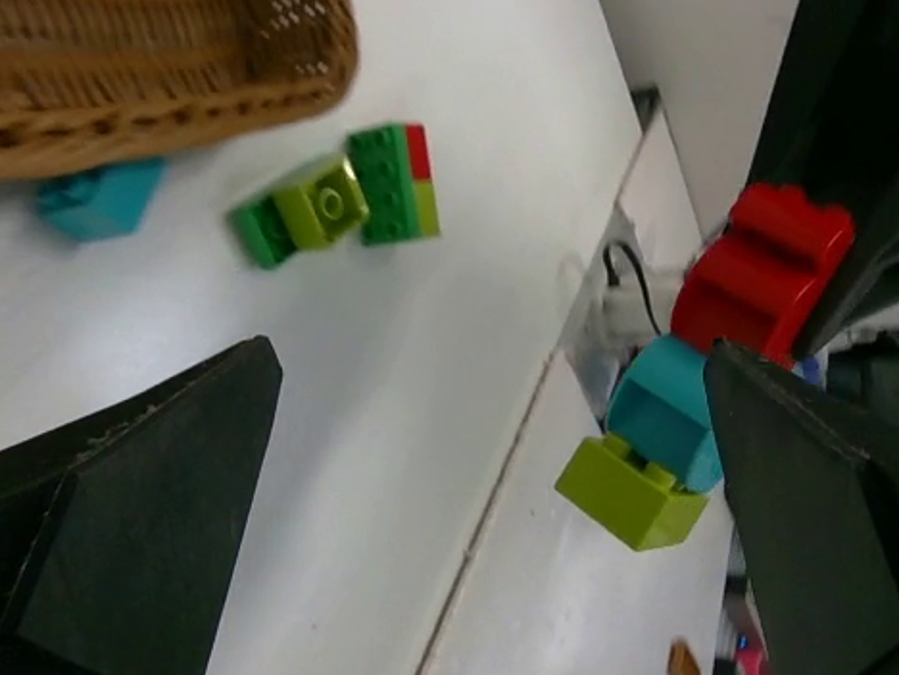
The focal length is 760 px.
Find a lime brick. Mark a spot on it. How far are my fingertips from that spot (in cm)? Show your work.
Where the fingertips would meet: at (487, 356), depth ≈ 14.9 cm
Lime brick: at (632, 497), depth ≈ 21.9 cm
Forward = object depth − fingertip depth = 21.9 − 14.9 = 7.0 cm
Right of the fingertips ≈ 3.9 cm
Down from the fingertips ≈ 5.0 cm
Straight-line distance = √(forward² + right² + down²) = √(7.0² + 3.9² + 5.0²) = 9.4 cm
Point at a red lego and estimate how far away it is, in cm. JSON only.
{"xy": [752, 291], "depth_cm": 22.3}
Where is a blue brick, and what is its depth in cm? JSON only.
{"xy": [95, 204], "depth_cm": 25.0}
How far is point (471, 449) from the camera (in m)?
0.483
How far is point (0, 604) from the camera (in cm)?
7.1
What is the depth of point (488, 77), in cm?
55.0
